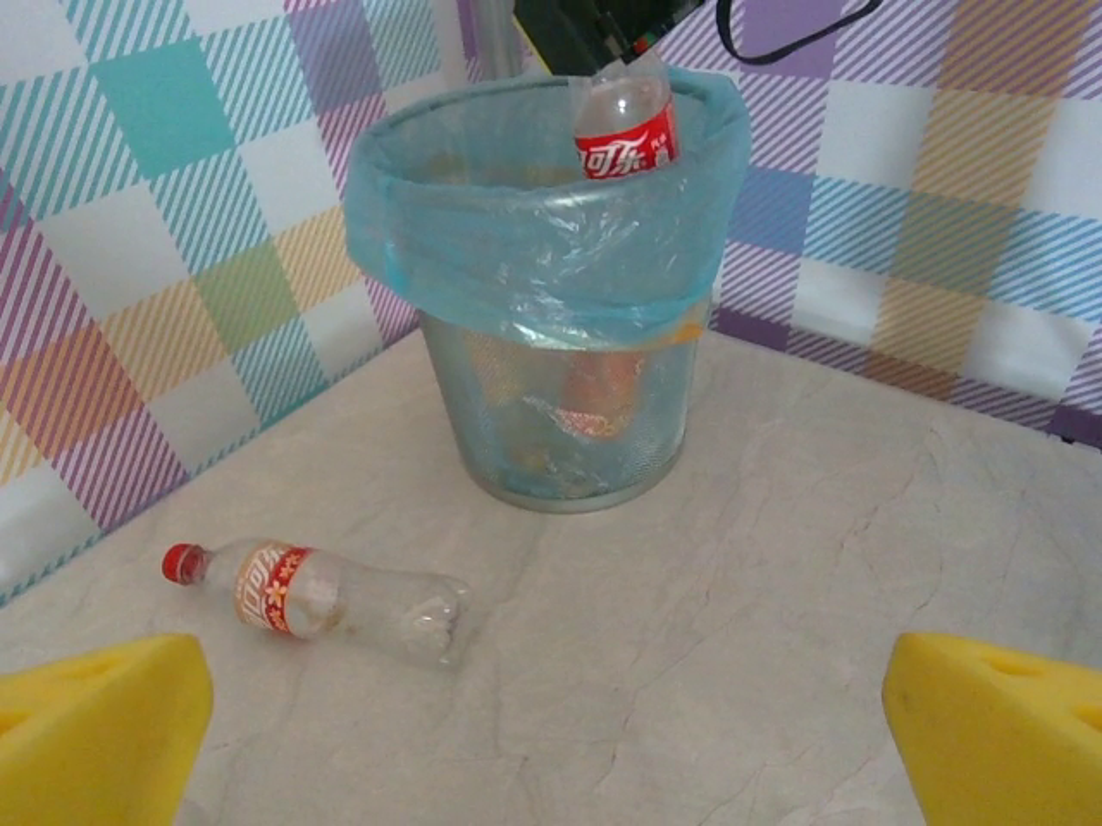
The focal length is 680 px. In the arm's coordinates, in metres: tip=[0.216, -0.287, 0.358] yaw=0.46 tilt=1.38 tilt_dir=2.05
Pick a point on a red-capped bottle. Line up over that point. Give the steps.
Red-capped bottle: at (624, 126)
Where the gripper would land: below the picture
Error right in the picture ≈ 0.044 m
Error up in the picture ≈ 0.344 m
Picture right, in the arm's axes = (cos(yaw), sin(yaw)) = (cos(0.46), sin(0.46)) = (0.896, 0.444)
Picture up, in the arm's axes = (-sin(yaw), cos(yaw)) = (-0.444, 0.896)
Move = error right × picture right + error up × picture up = 0.044 × (0.896, 0.444) + 0.344 × (-0.444, 0.896) = (-0.113, 0.328) m
New position = tip + move = (0.216, -0.287) + (-0.113, 0.328) = (0.103, 0.041) m
Length of the move = √((-0.113)² + 0.328²) = 0.347 m
Lined up already (within 0.02 m)? 0.347 ≥ 0.02, so no
